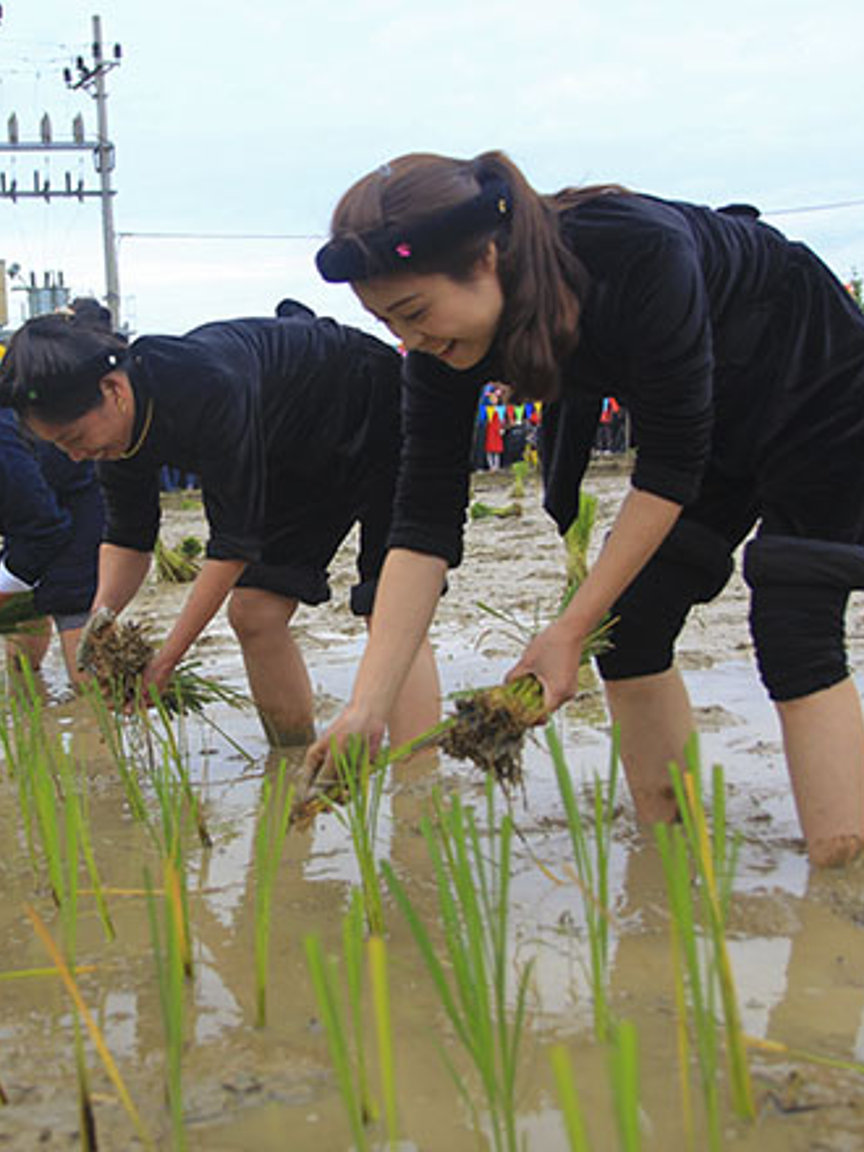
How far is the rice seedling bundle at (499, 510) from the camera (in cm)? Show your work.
Opposite edges: (468, 511), (523, 509)
Actual span ≈ 38.2 cm
Span in pixels = sqrt((523 - 468)^2 + (511 - 509)^2) = 55 px
Focal length ≈ 1340 px
Depth = focal length * actual span / span in pixels = 1340 * 38.2 / 55 = 930.7 cm
